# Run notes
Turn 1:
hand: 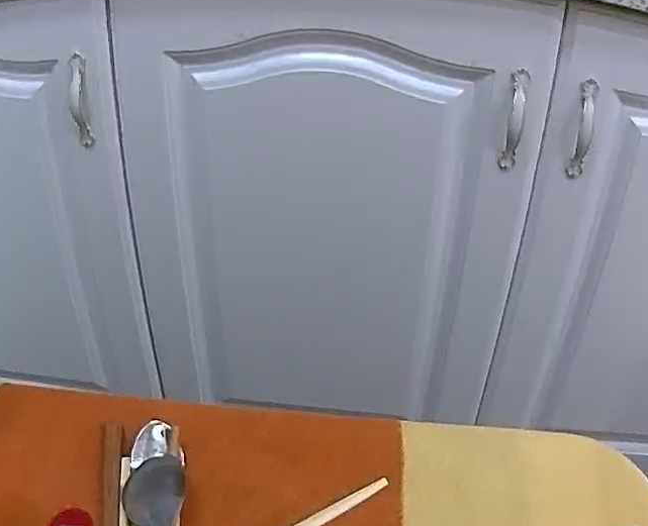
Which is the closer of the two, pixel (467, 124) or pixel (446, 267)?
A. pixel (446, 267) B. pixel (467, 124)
B.
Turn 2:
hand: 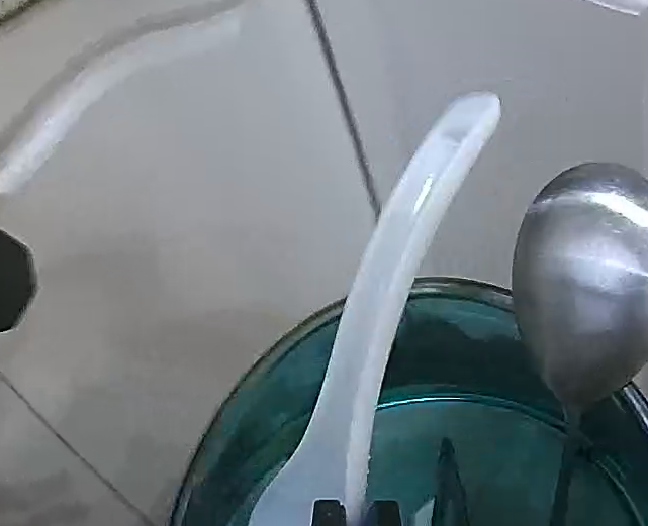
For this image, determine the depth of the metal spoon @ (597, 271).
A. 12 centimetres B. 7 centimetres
A.
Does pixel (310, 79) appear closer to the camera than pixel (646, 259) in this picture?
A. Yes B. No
B.
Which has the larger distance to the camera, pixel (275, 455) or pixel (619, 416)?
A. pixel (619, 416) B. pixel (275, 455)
B.
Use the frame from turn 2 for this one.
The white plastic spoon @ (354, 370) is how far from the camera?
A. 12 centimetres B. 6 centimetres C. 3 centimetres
A.
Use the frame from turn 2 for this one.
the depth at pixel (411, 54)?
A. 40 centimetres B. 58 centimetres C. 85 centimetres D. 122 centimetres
B.
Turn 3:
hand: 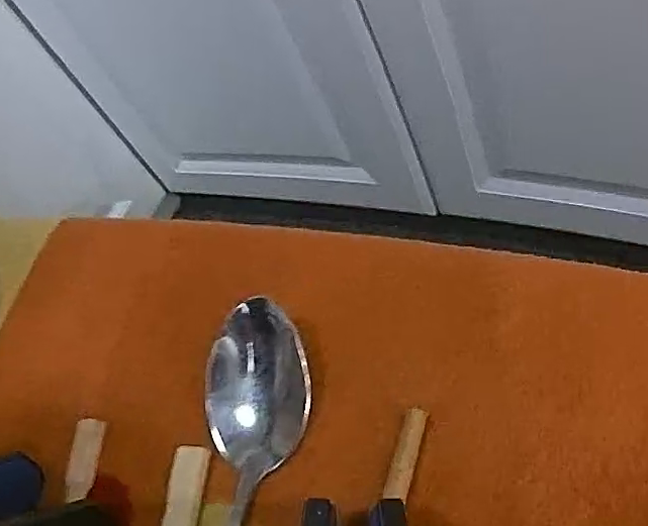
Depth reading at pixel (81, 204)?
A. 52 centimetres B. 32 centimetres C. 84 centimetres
C.
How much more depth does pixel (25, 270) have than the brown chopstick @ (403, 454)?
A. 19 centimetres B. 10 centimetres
B.
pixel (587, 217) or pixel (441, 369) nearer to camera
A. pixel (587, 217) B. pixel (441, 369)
B.
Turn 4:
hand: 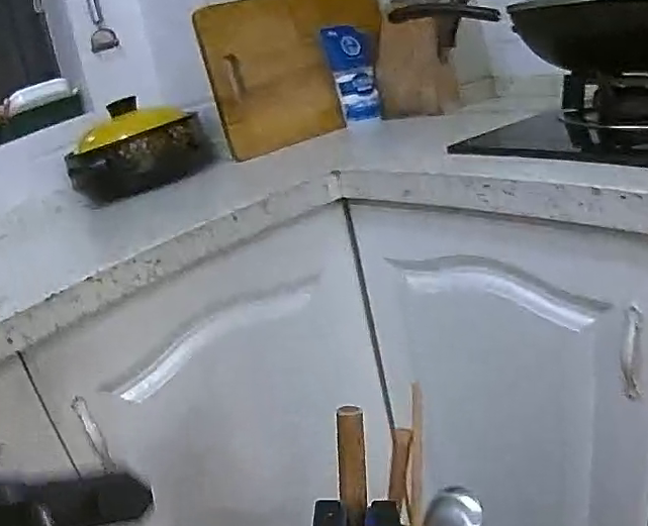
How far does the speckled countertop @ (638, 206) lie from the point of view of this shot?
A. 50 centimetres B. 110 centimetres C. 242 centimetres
A.
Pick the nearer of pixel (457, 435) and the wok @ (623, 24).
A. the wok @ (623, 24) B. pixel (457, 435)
A.
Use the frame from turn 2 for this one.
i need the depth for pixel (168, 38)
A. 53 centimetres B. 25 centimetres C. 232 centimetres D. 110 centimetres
A.
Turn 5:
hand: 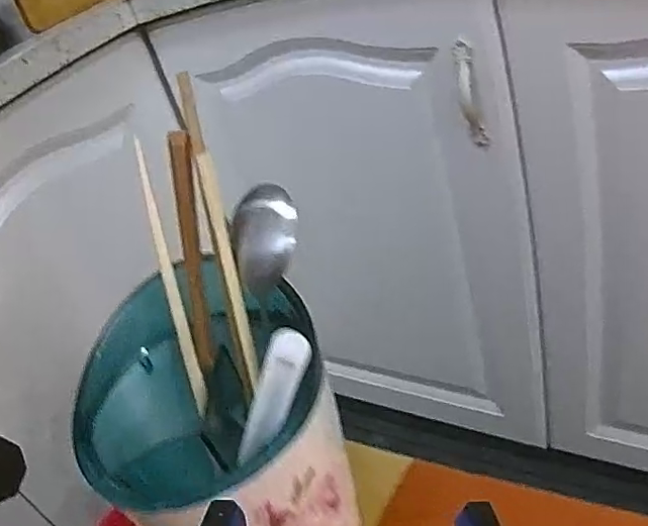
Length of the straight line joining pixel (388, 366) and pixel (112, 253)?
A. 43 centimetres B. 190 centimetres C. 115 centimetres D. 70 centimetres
A.
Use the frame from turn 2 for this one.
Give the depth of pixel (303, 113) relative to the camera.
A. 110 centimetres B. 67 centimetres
B.
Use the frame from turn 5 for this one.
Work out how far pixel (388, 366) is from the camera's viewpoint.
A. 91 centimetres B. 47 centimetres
A.
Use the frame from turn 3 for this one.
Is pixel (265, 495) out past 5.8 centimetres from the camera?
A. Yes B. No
A.
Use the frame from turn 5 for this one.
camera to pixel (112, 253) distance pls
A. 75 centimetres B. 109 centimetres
A.
